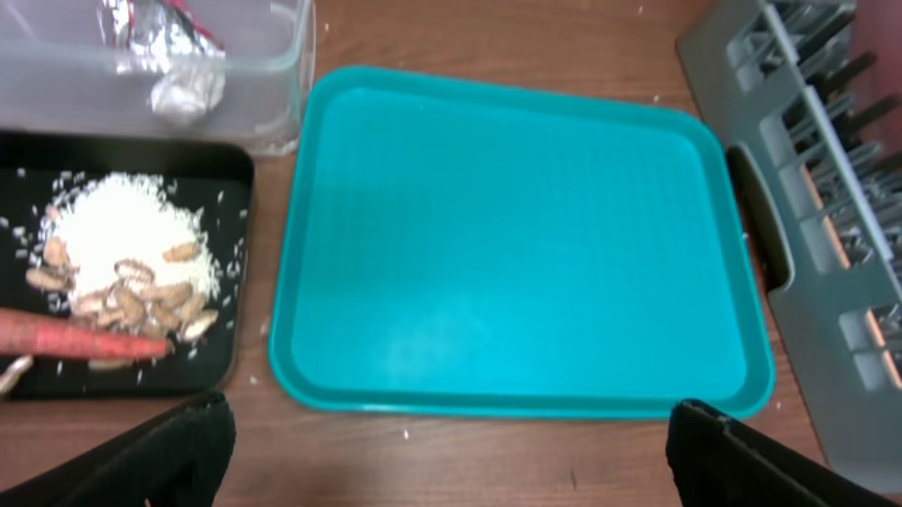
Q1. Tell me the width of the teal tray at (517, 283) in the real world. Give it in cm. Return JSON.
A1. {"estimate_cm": 41.1}

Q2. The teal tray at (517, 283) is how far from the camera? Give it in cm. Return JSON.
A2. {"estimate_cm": 38.7}

